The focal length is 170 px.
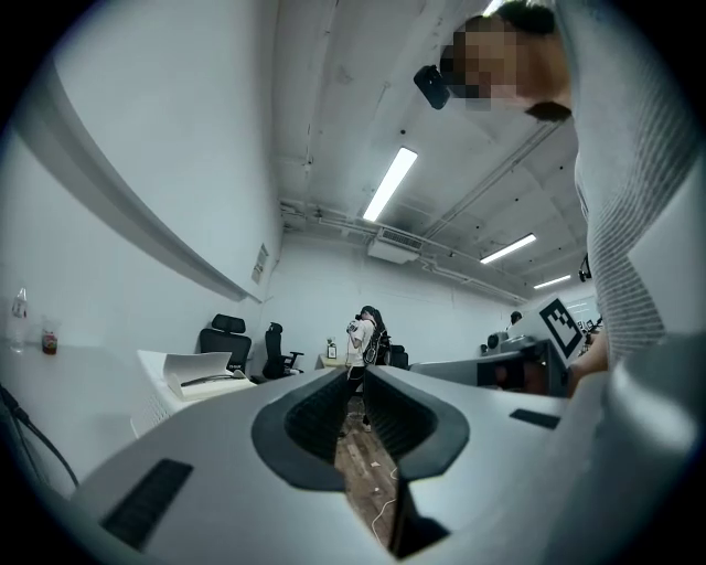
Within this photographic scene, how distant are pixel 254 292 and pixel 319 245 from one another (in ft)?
6.044

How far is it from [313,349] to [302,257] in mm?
1949

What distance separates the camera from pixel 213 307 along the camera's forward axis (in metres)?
1.530

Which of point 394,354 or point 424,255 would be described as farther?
point 424,255

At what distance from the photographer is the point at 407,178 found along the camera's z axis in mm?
2354

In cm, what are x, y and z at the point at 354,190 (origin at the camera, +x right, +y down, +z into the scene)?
(2.9, -159.9, 265.8)

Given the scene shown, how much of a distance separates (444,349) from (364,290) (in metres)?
2.661

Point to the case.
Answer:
[188,373]

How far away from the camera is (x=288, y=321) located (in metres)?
3.108

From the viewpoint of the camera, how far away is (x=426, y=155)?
6.290 ft

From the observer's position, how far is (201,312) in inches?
51.68

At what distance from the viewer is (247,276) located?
2.071 metres

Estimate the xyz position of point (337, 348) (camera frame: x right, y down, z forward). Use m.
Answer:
(-0.325, 1.338, 3.246)

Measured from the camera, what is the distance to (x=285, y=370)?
236.5 centimetres

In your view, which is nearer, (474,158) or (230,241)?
(230,241)

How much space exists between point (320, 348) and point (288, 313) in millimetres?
933

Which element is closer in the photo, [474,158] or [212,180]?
[212,180]

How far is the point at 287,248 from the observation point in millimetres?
3500
